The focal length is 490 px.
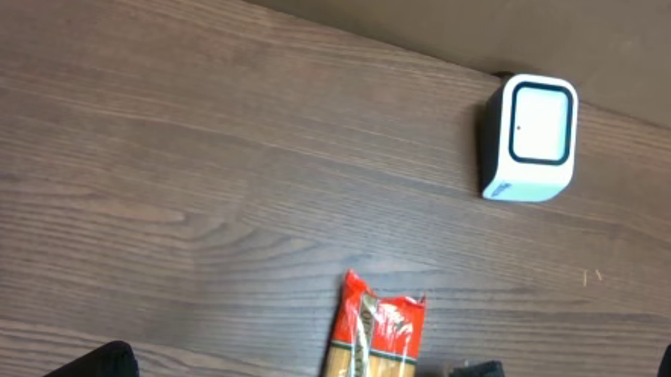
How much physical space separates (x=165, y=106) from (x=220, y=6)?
0.447 feet

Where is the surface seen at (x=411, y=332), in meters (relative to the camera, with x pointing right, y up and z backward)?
(0.074, -0.140, -0.469)

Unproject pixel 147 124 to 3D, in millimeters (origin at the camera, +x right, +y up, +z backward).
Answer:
(-187, 64, -519)

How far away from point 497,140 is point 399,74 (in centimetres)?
14.8

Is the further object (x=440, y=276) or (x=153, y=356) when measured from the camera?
(x=440, y=276)

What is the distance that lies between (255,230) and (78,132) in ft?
0.640

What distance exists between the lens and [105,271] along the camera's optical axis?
1.542 ft

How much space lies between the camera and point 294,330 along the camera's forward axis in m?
0.476

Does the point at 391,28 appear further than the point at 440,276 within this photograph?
Yes

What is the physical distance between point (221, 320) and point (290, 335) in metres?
0.065

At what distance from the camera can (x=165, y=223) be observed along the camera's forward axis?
19.30 inches

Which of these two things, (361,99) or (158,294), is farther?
(361,99)

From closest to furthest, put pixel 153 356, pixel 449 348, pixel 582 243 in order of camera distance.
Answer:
1. pixel 153 356
2. pixel 449 348
3. pixel 582 243

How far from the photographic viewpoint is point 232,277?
0.483 metres

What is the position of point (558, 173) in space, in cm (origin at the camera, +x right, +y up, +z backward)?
(23.7, 1.6, -50.0)

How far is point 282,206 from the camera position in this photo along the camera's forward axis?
0.512 m

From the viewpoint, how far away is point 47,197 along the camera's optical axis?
0.483 m

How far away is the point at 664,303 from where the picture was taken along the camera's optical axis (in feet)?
1.774

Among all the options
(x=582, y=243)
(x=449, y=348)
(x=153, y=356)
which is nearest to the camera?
(x=153, y=356)

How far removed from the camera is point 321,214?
0.515 meters

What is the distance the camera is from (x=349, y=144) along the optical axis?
1.783 ft

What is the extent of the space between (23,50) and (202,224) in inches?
9.84

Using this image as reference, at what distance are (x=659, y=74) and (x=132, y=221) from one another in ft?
1.932
